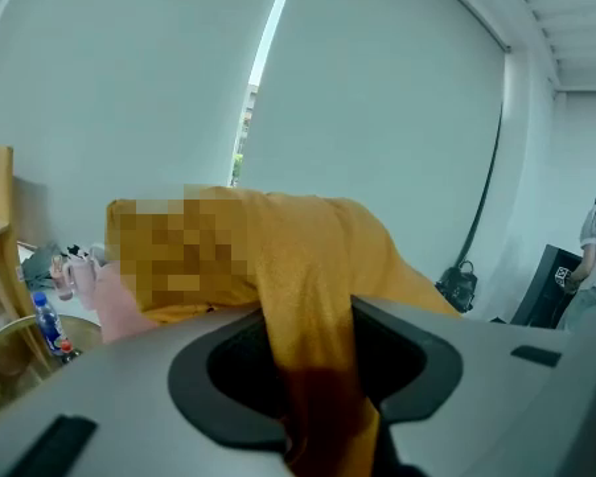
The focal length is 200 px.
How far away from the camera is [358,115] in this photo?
72.5 cm

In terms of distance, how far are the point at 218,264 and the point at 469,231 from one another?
1.89 metres

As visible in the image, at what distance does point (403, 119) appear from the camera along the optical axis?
782 millimetres

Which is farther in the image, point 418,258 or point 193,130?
point 418,258

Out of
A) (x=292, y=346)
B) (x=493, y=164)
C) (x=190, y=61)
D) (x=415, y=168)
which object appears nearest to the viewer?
(x=292, y=346)

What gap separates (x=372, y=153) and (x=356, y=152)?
0.09 metres

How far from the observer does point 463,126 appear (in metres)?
0.89

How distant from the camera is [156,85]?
0.52 m

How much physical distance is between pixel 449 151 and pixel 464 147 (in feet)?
0.58

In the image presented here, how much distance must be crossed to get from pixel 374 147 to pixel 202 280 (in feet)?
3.00

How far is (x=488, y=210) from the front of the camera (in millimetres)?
1204

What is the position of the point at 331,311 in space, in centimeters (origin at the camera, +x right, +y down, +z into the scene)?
(1.6, 3.6, 9.6)

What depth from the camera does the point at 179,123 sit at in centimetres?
60.7

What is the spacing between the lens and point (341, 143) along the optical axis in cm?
75.9

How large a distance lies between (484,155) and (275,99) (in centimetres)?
154.3

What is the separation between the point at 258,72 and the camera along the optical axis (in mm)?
588

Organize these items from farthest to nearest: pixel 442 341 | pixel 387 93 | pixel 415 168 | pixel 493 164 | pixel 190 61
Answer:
pixel 493 164 → pixel 415 168 → pixel 387 93 → pixel 190 61 → pixel 442 341

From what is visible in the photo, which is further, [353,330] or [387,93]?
[387,93]

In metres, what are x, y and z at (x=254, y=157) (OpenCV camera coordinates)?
(-0.167, -0.298, 0.697)

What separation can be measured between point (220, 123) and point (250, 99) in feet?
0.48

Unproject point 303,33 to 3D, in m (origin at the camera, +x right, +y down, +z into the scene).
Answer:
(0.010, -0.785, 0.528)

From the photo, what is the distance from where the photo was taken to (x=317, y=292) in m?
0.10

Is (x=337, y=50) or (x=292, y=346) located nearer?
(x=292, y=346)
